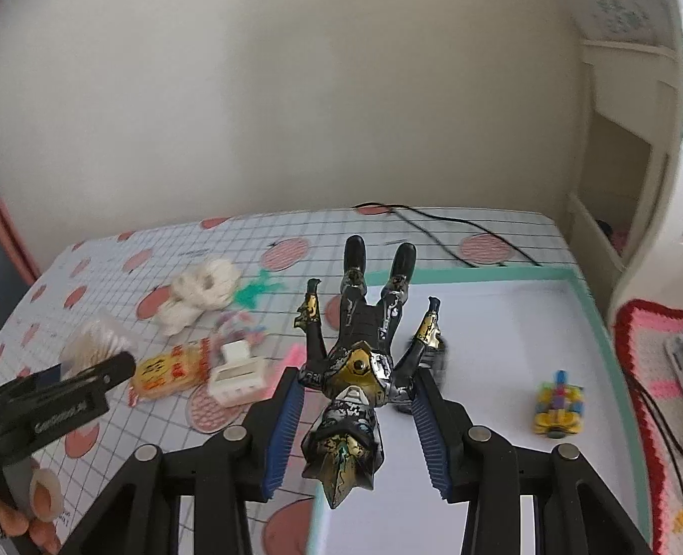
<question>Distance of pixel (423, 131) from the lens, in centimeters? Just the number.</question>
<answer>44.6</answer>
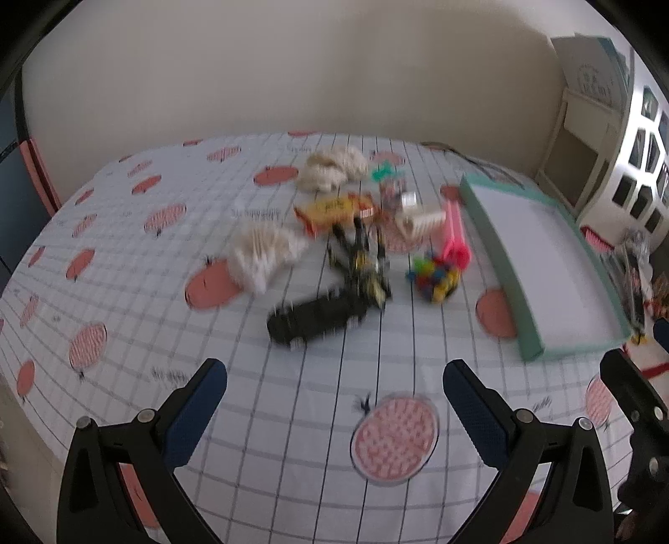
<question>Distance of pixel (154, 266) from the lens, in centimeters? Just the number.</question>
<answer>25.4</answer>
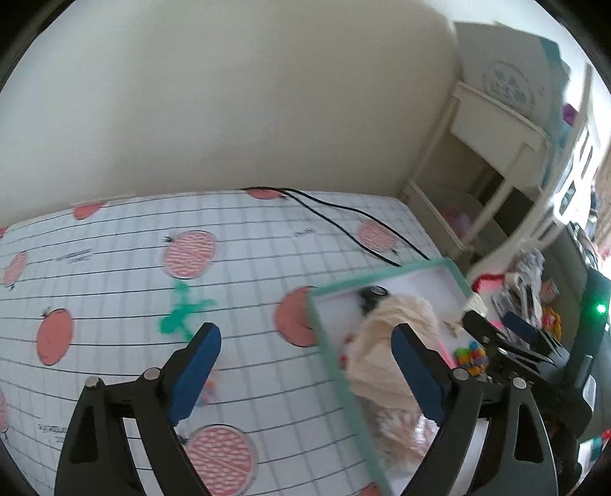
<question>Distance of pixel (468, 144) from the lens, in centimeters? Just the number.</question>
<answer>32.8</answer>
